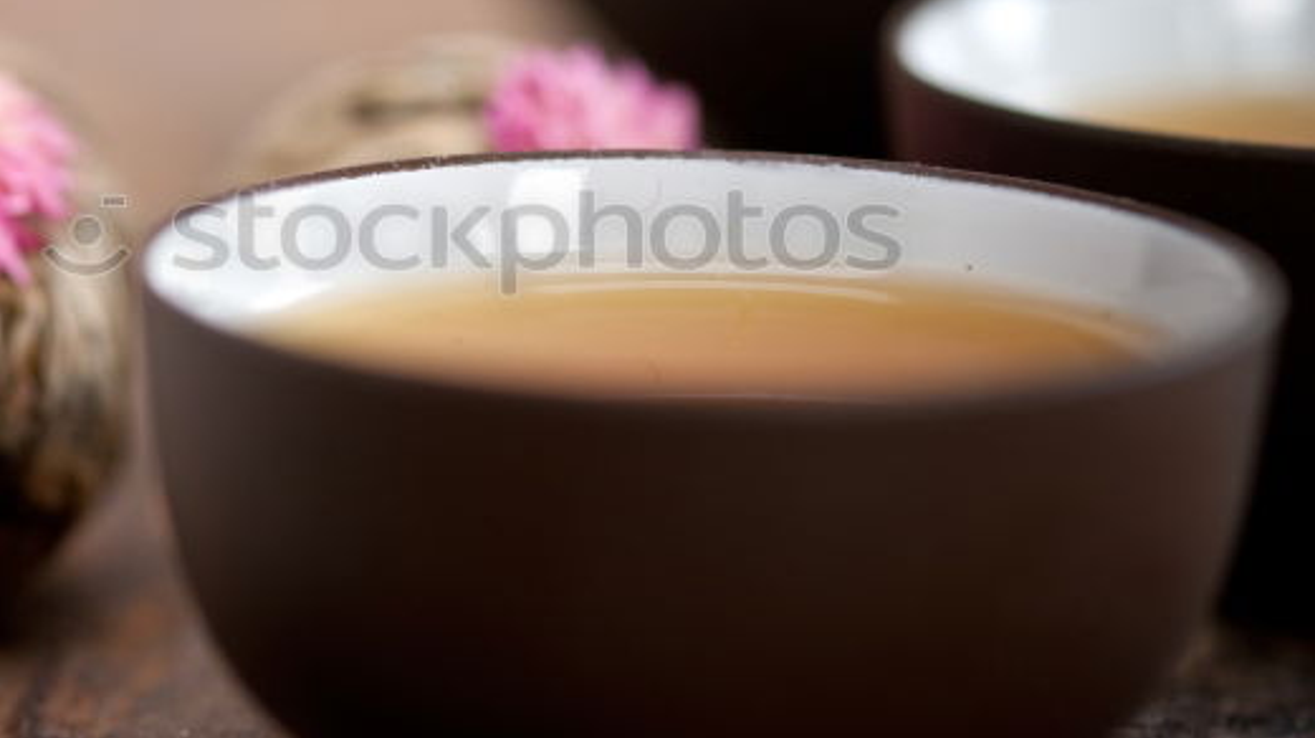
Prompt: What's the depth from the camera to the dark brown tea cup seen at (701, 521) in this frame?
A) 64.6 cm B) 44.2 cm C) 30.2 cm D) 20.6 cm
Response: C

